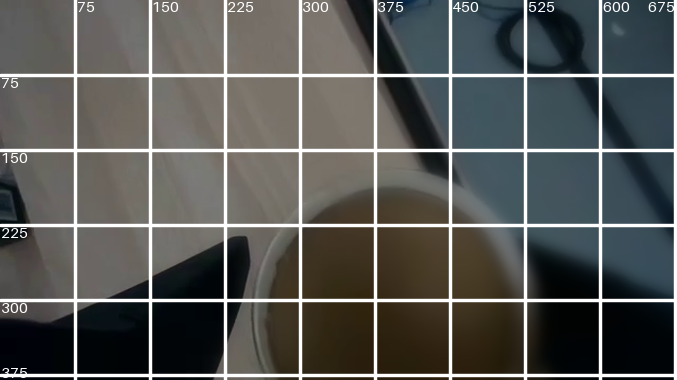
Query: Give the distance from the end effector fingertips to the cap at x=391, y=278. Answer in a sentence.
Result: From the end effector fingertips to the cap at x=391, y=278 it is 1.3 inches.
